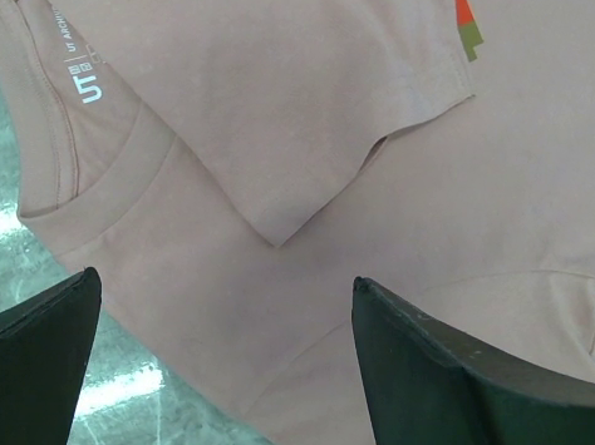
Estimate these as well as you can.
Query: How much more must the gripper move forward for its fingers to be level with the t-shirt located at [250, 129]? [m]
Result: 0.120
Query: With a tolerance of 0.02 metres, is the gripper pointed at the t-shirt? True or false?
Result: False
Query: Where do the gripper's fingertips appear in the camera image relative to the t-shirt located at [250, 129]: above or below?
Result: Below
